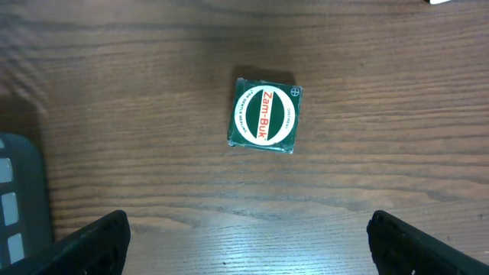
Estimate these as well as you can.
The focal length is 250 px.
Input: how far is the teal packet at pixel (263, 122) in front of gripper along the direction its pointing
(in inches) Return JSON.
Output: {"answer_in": 5.6}
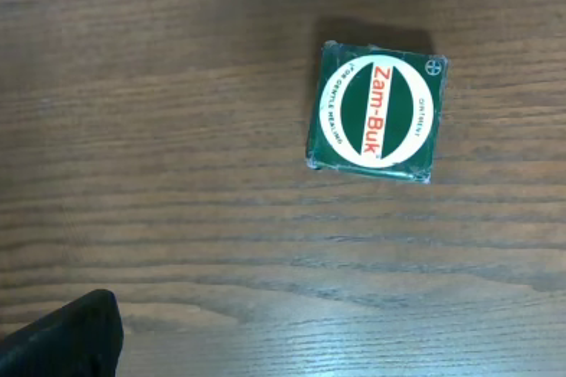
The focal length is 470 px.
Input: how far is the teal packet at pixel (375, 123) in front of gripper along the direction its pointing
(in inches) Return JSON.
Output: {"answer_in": 5.6}
